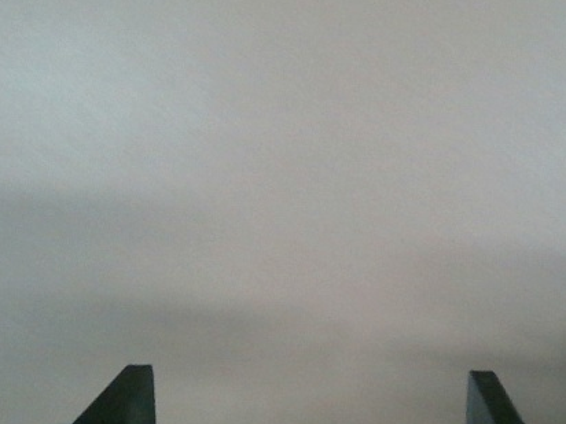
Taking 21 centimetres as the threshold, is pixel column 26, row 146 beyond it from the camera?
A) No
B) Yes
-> B
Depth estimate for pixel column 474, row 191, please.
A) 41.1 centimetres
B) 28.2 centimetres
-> B
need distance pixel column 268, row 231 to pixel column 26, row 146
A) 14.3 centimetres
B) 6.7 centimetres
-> A
